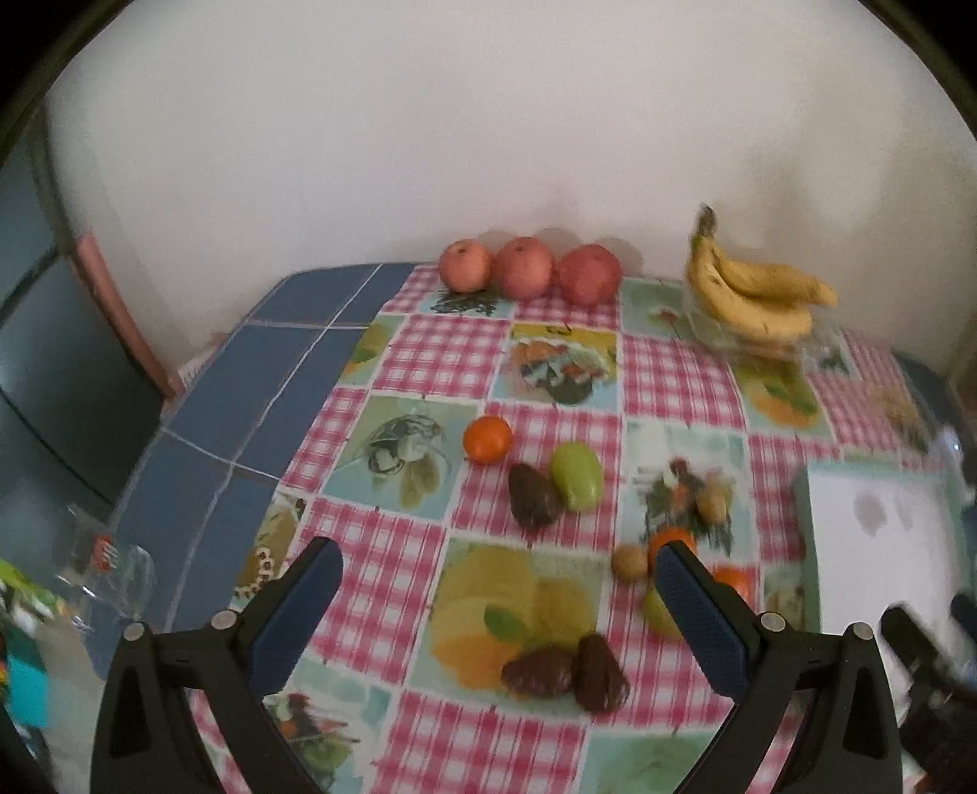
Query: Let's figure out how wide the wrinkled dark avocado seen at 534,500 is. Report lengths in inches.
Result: approx. 1.3 in
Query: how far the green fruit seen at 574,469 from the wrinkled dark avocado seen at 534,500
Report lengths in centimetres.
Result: approx. 4.0 cm
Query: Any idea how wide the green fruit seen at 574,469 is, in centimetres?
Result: approx. 3.8 cm
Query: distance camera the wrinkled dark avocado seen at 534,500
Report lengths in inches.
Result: approx. 9.5 in
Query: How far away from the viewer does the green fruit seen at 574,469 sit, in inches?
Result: approx. 10.2 in
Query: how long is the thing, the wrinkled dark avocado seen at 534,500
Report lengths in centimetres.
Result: approx. 4.9 cm
